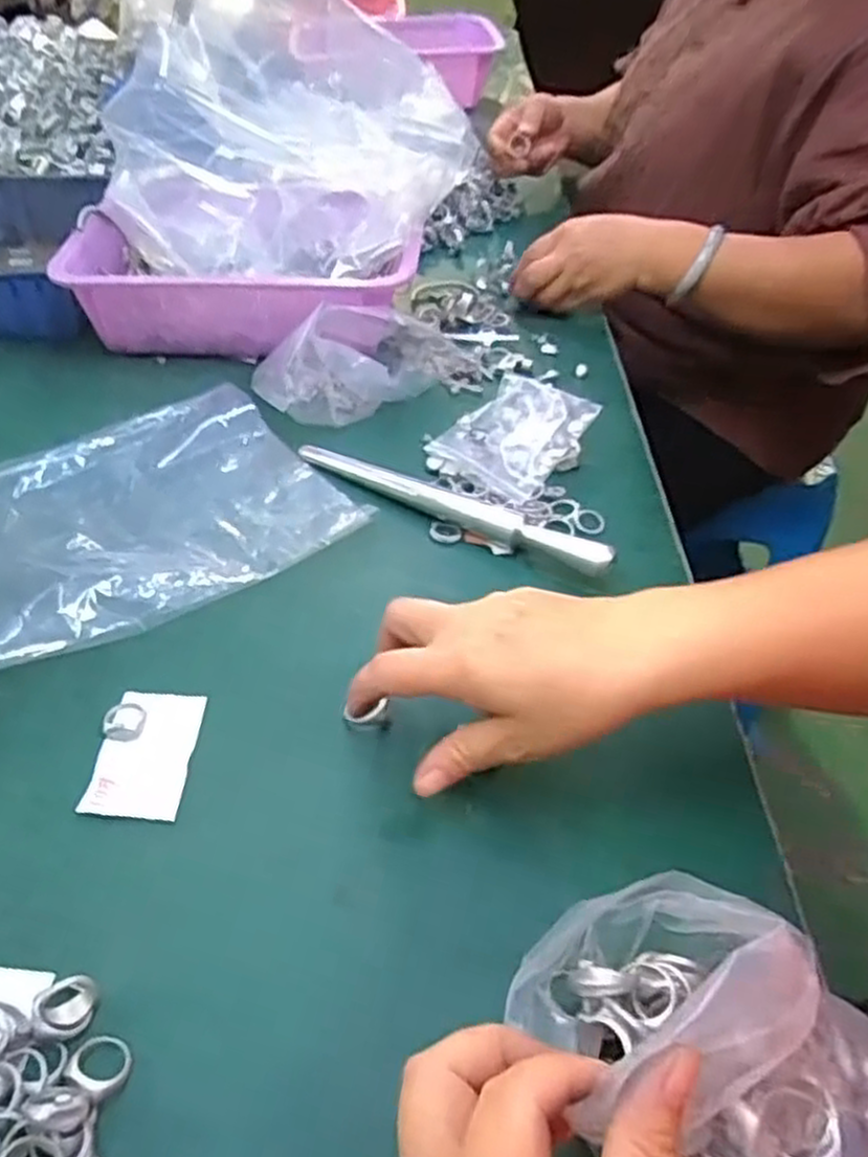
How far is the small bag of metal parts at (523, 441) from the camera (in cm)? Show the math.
Edges: (426, 465), (600, 406)
Physical span ~ 13.5 cm
Span in pixels = sqrt((600 - 426)**2 + (465 - 406)**2) = 184 px
Focal length ~ 780 px
Distance from the camera = focal length * physical span / span in pixels = 780 * 13.5 / 184 = 57.2 cm
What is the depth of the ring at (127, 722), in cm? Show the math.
Edges: (102, 721), (146, 721)
Physical span ~ 2.4 cm
Span in pixels = 146 - 102 = 44 px
Distance from the camera = focal length * physical span / span in pixels = 780 * 2.4 / 44 = 42.5 cm
